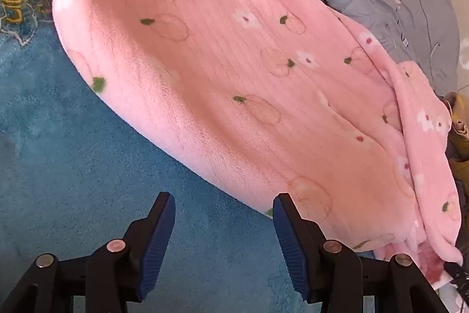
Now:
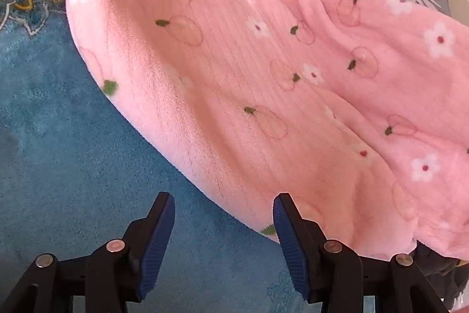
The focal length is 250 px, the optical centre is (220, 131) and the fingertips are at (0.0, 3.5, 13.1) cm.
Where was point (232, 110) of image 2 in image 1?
[222, 99]
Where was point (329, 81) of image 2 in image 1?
[324, 67]
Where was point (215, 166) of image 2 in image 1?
[208, 150]
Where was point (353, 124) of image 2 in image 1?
[347, 112]
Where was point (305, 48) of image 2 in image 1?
[296, 37]
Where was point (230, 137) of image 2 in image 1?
[223, 122]
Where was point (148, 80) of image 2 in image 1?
[133, 72]
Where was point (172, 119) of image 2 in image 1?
[159, 107]
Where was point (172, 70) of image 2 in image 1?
[157, 62]
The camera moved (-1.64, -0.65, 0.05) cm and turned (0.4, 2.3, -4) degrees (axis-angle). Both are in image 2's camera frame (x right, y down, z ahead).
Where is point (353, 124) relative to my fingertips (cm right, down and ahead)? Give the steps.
Match in image 1: (347, 112)
Lens distortion: too large to triangulate
Estimated depth ≈ 26.9 cm
Right of the camera ≈ 15.8 cm
Down from the camera ≈ -0.8 cm
From the fingertips = (right, down, depth) - fingertips = (15.8, -0.8, 26.9) - (0.0, 3.5, 13.1) = (15.8, -4.3, 13.8) cm
Between the fingers? no
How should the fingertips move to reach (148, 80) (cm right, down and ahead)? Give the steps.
Match in image 1: (133, 72)
Lens distortion: too large to triangulate
Estimated depth ≈ 14.6 cm
Right of the camera ≈ -4.4 cm
Down from the camera ≈ -3.1 cm
From the fingertips = (right, down, depth) - fingertips = (-4.4, -3.1, 14.6) - (0.0, 3.5, 13.1) = (-4.4, -6.6, 1.5) cm
Between the fingers? no
